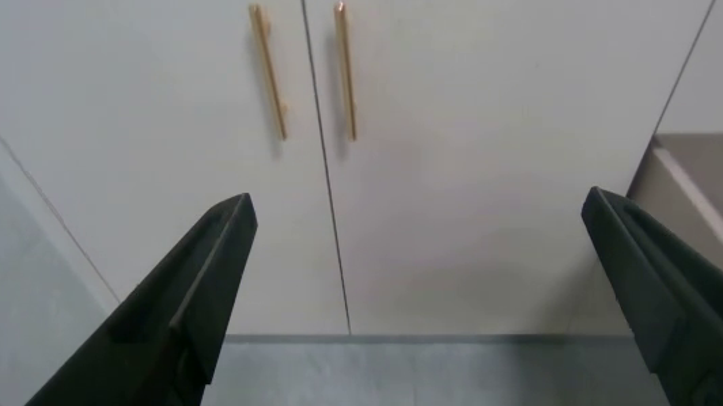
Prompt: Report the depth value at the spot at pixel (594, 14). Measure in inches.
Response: Approx. 16.9 inches.

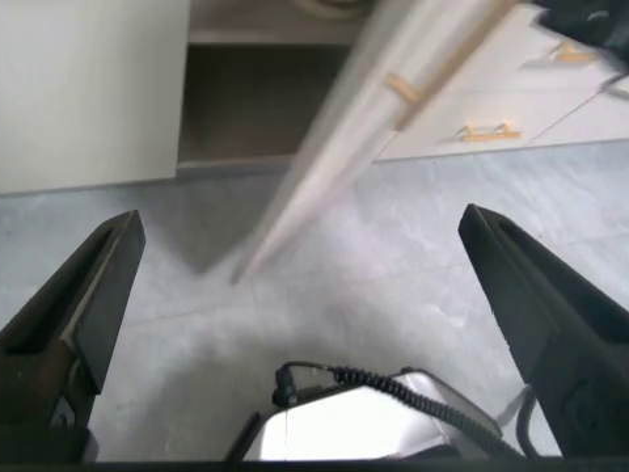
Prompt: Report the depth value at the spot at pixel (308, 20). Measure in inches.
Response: Approx. 20.3 inches.

